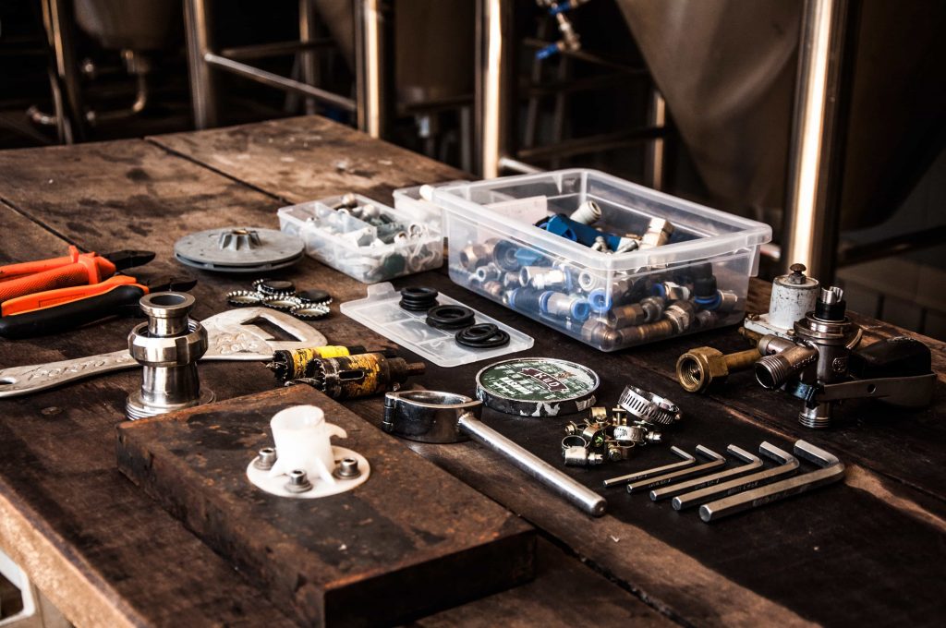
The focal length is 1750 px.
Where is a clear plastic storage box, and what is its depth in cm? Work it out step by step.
Location: (600, 279)
Edges: (444, 228), (748, 279)
Apparent size = sqrt((748 - 444)**2 + (279 - 228)**2) = 308 px
Physical size ~ 25.0 cm
Distance from the camera = focal length * physical size / apparent size = 1750 * 25.0 / 308 = 142.0 cm
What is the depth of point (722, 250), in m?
1.406
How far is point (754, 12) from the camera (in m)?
1.975
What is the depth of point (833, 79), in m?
1.732
